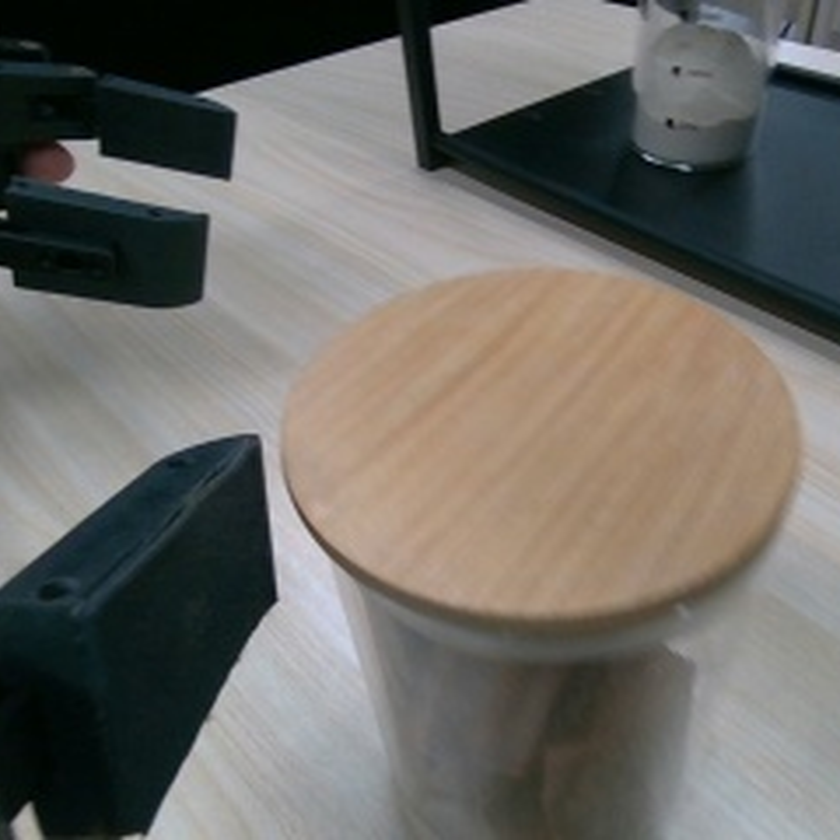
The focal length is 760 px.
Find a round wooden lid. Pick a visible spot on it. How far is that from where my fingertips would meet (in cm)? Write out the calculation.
Where the fingertips would meet: pixel (573, 464), depth ≈ 11.2 cm
Round wooden lid: pixel (544, 428), depth ≈ 9.8 cm
Forward = object depth - fingertip depth = 9.8 - 11.2 = -1.4 cm
Right of the fingertips ≈ -0.5 cm
Down from the fingertips ≈ -0.5 cm
Straight-line distance = √(forward² + right² + down²) = √((-1.4)² + (-0.5)² + (-0.5)²) = 1.6 cm
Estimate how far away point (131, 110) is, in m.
0.232
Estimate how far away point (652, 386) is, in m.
0.104
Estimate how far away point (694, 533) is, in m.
0.085
